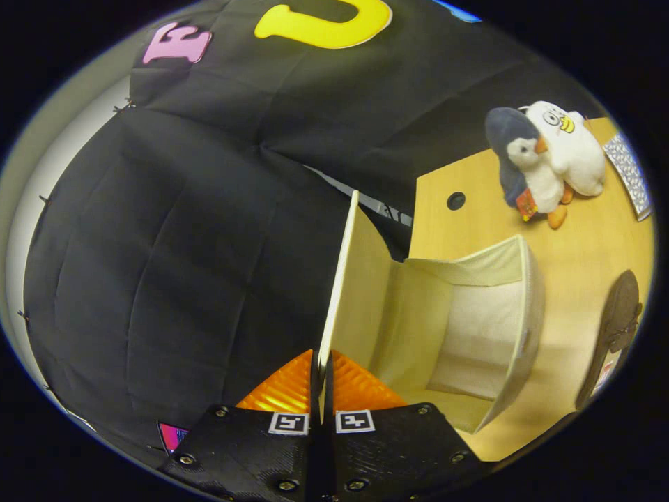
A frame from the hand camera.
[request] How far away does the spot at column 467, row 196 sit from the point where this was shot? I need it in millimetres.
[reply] 487 millimetres.
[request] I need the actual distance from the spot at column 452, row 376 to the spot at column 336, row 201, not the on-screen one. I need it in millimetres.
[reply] roughly 765 millimetres
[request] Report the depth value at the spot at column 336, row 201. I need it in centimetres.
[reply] Roughly 87.3 centimetres from the viewpoint.
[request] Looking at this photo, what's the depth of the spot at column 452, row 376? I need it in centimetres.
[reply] Depth: 31.0 centimetres.
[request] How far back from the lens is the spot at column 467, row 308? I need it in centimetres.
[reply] Looks like 35.5 centimetres.
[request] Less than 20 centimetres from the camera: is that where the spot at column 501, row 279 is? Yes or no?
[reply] No.
